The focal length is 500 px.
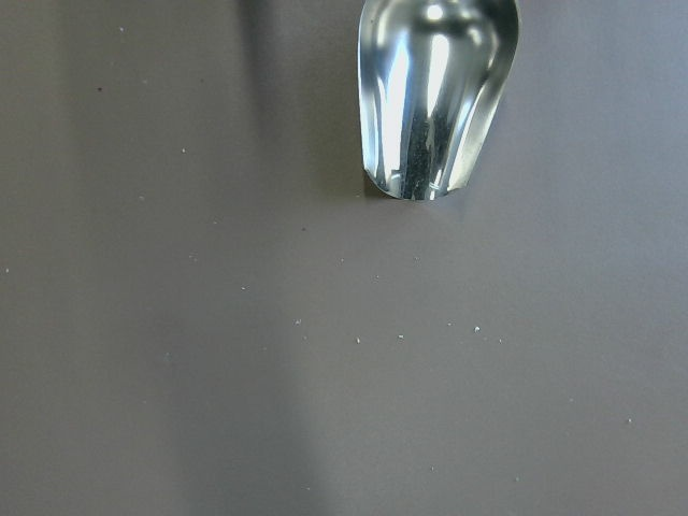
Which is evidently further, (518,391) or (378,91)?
(518,391)

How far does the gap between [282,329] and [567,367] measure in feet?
0.637

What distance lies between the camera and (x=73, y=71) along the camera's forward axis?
33.5cm

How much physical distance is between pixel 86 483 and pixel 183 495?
0.215 feet

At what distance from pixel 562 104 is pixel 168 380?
325 mm

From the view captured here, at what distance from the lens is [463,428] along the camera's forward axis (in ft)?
1.099

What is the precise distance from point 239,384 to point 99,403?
0.094 m

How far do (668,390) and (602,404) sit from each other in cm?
4.6

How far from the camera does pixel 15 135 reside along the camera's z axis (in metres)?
0.335

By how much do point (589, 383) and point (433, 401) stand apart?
4.19 inches

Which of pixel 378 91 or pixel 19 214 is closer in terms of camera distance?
pixel 378 91

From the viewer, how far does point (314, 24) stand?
33.7cm

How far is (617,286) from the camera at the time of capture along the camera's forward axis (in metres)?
0.337

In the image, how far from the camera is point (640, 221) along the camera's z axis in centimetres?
33.7

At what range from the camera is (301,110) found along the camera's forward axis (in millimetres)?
336

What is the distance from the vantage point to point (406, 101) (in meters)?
0.314

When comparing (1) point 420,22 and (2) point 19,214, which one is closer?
(1) point 420,22

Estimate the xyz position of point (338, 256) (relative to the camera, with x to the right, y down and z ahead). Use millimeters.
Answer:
(-5, 0, 336)

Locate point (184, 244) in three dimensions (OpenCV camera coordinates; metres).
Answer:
(-0.108, -0.008, 0.335)

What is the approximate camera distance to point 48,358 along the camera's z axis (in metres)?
0.333

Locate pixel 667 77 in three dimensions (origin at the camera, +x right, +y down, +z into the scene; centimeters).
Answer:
(22.0, -12.2, 33.8)
